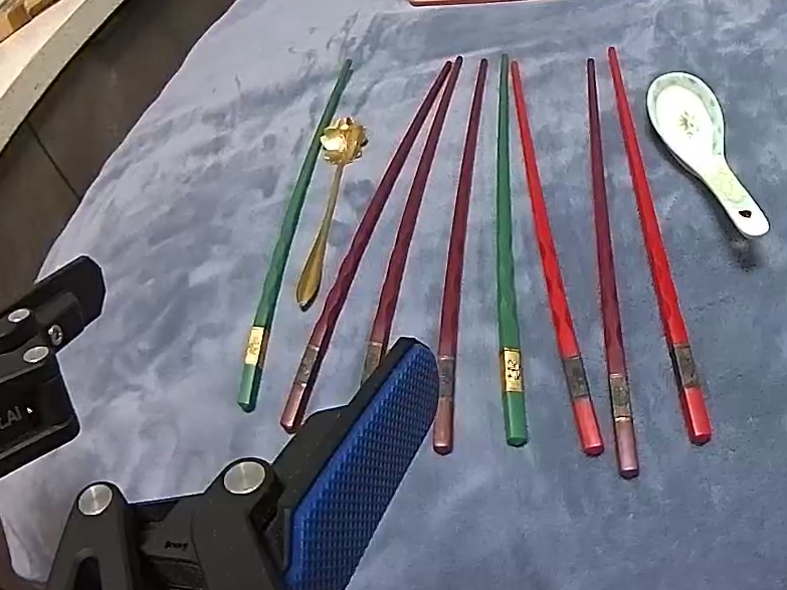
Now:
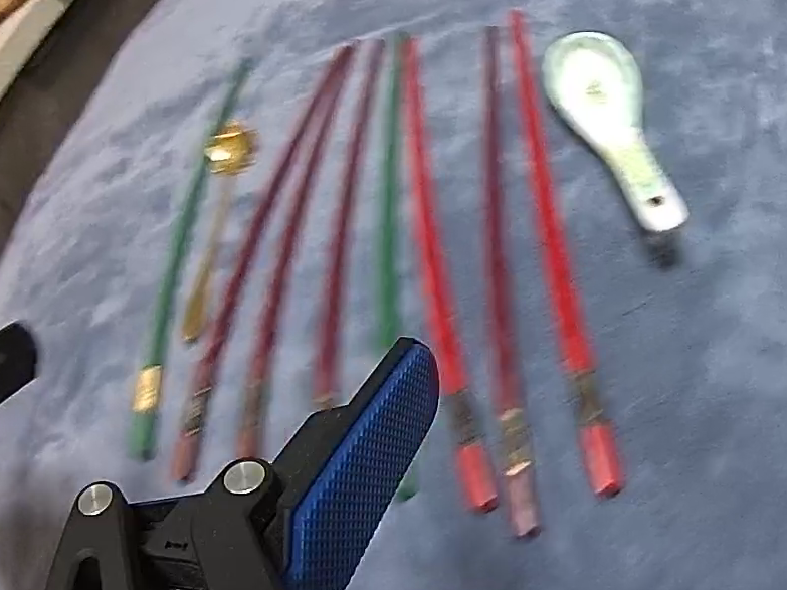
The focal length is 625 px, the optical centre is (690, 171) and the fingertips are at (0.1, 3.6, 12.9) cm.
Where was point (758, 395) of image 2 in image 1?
out of view
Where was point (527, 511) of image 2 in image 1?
[629, 455]
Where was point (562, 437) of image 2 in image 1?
[660, 398]
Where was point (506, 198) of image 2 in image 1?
[609, 205]
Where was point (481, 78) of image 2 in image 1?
[585, 103]
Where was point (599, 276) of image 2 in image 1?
[692, 273]
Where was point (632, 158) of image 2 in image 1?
[721, 180]
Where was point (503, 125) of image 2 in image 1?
[605, 144]
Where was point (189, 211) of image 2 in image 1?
[300, 192]
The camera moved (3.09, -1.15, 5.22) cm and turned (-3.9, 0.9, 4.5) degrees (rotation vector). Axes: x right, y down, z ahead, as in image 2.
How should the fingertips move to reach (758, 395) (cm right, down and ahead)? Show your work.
Match in image 1: out of view, so can't triangulate
Depth by eye ≈ 18.4 cm
Right of the camera ≈ 2.1 cm
Down from the camera ≈ 7.0 cm
Offset = (right, down, depth) − fingertips = (2.1, 7.0, 18.4) − (0.1, 3.6, 12.9) = (2.0, 3.4, 5.5) cm
If I closed now, would that point be between the fingertips? no
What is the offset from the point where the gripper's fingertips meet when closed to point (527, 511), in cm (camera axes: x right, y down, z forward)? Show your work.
Match in image 1: (629, 455)
Lens distortion: too large to triangulate
Depth by eye ≈ 16.0 cm
Right of the camera ≈ -4.8 cm
Down from the camera ≈ 10.0 cm
Offset = (right, down, depth) − fingertips = (-4.8, 10.0, 16.0) − (0.1, 3.6, 12.9) = (-4.9, 6.4, 3.1) cm
If I closed now, would that point be between the fingertips? no
